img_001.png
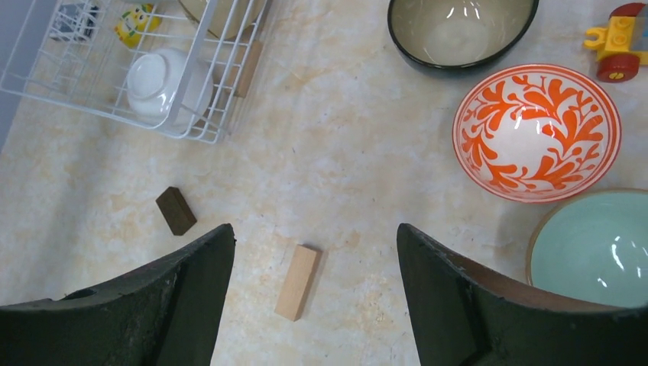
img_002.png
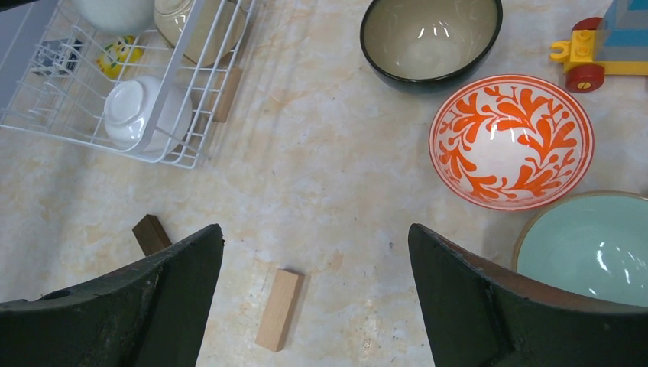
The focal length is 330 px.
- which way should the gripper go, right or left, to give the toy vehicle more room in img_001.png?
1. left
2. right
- 1. left
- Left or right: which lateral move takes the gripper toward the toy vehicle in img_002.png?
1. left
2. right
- 2. right
